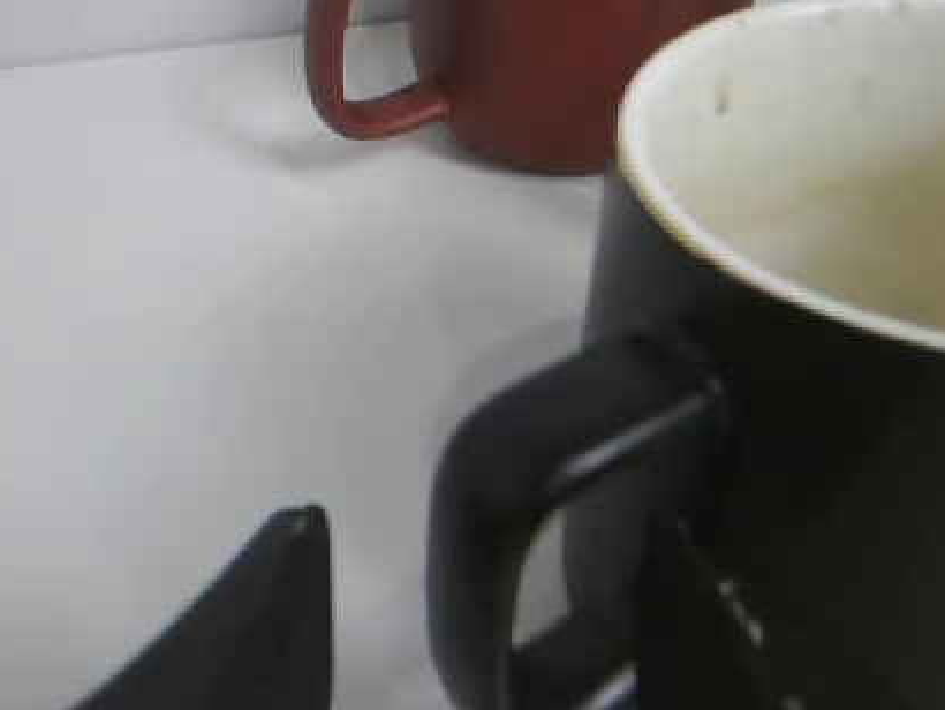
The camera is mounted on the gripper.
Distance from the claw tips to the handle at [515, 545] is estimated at 0.6 centimeters.
